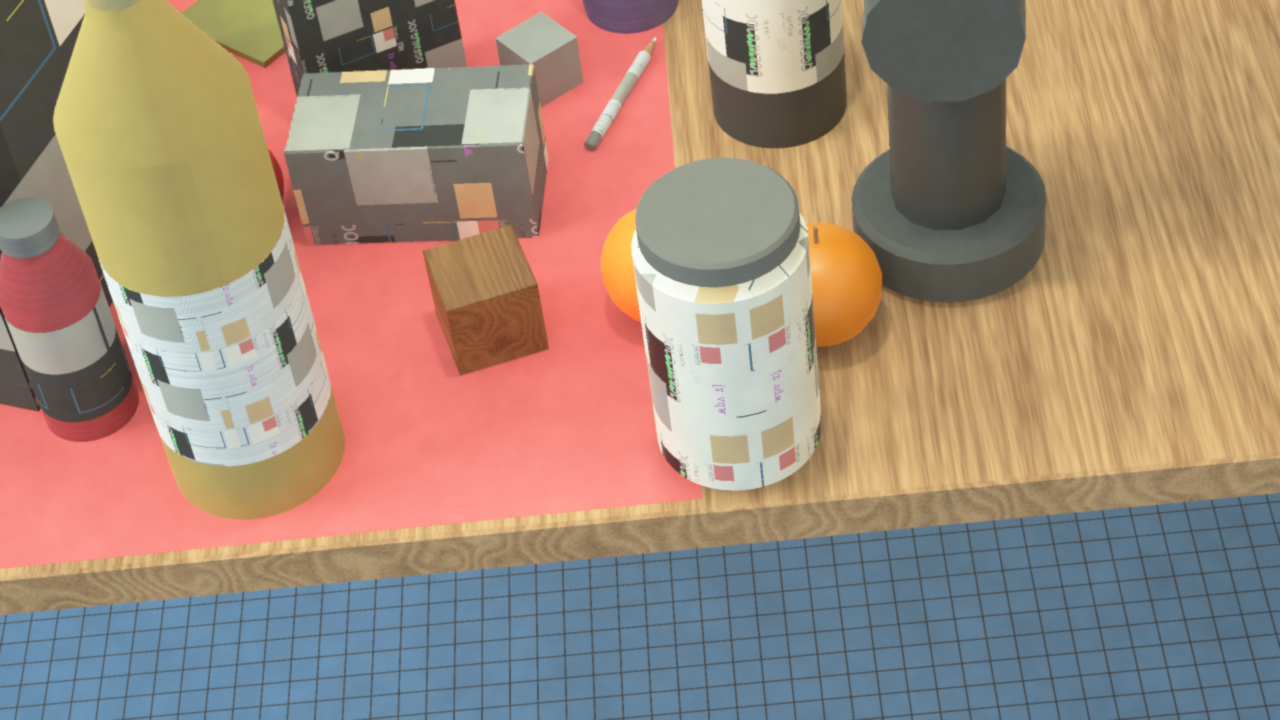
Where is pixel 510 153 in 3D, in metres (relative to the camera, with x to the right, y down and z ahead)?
(-0.068, -0.109, 1.343)

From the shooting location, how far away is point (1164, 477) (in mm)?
1234

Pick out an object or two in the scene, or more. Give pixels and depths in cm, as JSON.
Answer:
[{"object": "box", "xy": [418, 154], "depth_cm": 134.7}, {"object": "bottle", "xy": [62, 326], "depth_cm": 125.5}]

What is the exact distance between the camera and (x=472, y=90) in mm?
1372

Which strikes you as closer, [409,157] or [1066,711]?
[409,157]

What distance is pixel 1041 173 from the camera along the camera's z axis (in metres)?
1.38

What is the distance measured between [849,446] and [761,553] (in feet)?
2.62

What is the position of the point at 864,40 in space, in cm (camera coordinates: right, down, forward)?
(10.6, -15.2, 120.9)

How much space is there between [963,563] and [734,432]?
0.85m

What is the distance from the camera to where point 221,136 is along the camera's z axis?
1.11 m

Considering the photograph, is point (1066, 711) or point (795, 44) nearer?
point (795, 44)

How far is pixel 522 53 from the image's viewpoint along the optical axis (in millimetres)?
1446

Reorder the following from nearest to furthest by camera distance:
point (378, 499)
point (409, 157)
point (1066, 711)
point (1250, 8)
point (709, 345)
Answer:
1. point (709, 345)
2. point (378, 499)
3. point (409, 157)
4. point (1250, 8)
5. point (1066, 711)

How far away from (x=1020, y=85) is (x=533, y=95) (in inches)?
10.94

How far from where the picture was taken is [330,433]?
49.80 inches

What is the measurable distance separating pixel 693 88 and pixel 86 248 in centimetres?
35.7

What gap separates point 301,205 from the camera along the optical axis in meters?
1.38

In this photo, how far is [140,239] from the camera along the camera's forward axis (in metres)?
1.13
